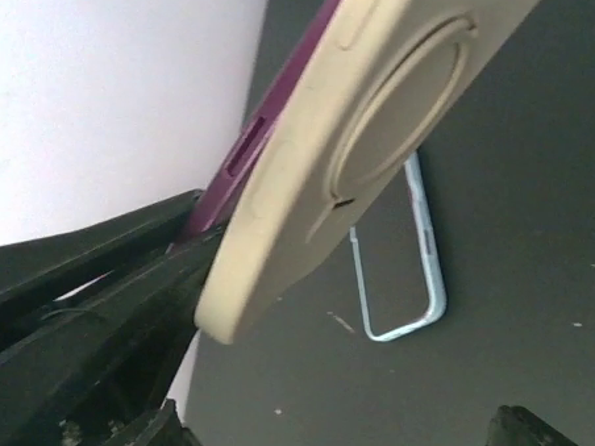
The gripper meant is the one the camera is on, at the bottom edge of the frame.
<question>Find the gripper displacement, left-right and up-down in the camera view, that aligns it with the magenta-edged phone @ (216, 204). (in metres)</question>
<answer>0.030 metres to the left, 0.027 metres up</answer>
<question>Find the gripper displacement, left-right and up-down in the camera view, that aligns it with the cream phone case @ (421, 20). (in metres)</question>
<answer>0.017 metres to the right, 0.069 metres up</answer>
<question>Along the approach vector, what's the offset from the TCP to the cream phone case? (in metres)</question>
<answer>0.044 metres</answer>
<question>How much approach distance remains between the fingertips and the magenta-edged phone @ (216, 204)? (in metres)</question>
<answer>0.049 metres</answer>
